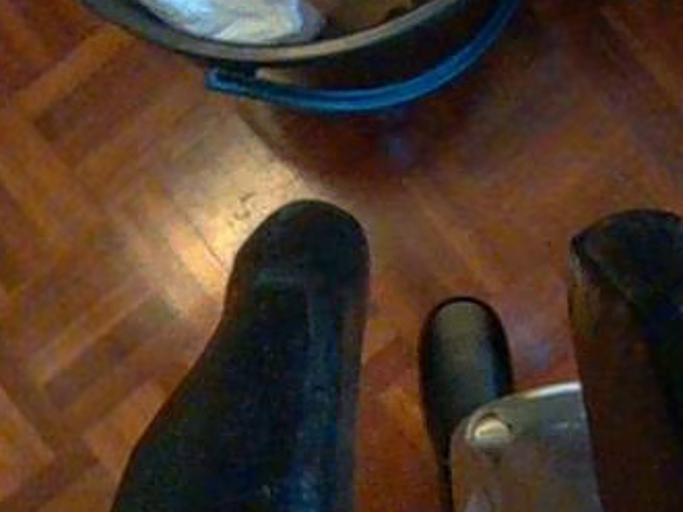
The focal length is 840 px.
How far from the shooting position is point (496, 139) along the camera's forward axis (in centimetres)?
63.6

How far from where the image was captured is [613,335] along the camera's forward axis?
0.085 metres

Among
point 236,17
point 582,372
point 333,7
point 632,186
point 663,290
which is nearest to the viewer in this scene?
point 663,290

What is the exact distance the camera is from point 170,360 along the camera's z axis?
654 millimetres

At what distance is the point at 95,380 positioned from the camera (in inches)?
25.96

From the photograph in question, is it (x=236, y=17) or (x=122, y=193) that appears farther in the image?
(x=122, y=193)

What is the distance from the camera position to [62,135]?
2.180 ft

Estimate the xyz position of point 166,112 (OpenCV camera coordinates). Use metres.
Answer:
(-0.137, -0.114, 0.658)

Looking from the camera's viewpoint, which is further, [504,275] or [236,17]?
[504,275]

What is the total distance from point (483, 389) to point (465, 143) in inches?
7.44

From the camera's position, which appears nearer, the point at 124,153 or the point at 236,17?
the point at 236,17

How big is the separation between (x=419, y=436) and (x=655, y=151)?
0.939ft

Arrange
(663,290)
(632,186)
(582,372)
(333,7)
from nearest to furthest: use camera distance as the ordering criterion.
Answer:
(663,290) < (582,372) < (333,7) < (632,186)

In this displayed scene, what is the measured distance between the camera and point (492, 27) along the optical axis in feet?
1.486

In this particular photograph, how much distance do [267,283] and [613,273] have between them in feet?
0.118

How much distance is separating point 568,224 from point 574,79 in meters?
0.114

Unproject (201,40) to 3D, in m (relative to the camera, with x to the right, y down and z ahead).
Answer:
(-0.063, -0.098, 0.376)

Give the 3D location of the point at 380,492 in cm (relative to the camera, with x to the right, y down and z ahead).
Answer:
(3.1, 17.9, 63.9)

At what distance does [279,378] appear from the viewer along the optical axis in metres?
0.068

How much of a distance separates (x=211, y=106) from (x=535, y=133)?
256 mm

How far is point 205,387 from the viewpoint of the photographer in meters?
0.069

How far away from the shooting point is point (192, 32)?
410mm

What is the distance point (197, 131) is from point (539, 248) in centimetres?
28.3
